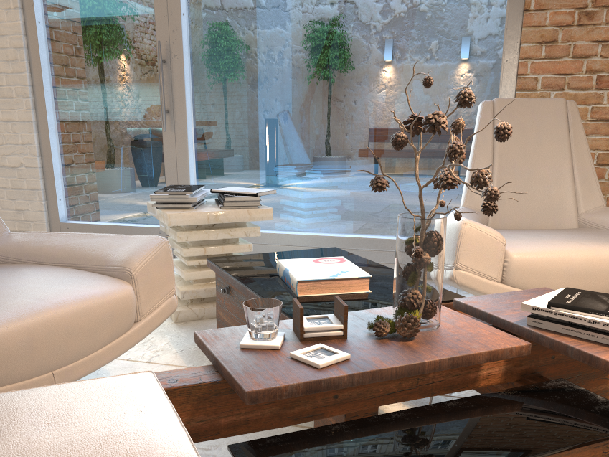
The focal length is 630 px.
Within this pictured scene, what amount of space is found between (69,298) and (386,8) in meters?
2.61

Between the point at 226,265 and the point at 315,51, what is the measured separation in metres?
1.78

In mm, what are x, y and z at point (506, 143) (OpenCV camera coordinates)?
(943, -387, 3034)

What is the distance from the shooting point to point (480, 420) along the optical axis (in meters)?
1.19

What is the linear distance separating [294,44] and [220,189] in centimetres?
117

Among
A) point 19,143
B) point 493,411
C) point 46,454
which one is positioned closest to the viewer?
point 46,454

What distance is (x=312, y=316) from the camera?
152 cm

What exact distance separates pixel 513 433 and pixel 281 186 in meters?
2.93

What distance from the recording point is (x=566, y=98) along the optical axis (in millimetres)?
3338

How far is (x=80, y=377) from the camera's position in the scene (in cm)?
171

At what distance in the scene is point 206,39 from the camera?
3939mm

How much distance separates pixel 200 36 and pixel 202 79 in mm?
239

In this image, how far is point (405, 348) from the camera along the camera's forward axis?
1397 mm

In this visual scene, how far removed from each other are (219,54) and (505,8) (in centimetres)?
161

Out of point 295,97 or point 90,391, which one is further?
point 295,97

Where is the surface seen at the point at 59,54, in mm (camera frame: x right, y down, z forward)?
(-1571, -1096, 4232)

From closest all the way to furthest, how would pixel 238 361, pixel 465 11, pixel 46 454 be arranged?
1. pixel 46 454
2. pixel 238 361
3. pixel 465 11

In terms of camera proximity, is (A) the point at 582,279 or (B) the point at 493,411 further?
(A) the point at 582,279

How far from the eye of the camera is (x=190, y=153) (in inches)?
159

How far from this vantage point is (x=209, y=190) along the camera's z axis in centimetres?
320

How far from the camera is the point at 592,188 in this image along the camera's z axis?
298 cm

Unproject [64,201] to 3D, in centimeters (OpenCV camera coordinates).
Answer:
(-166, -18, 440)

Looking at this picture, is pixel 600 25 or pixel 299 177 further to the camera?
pixel 299 177
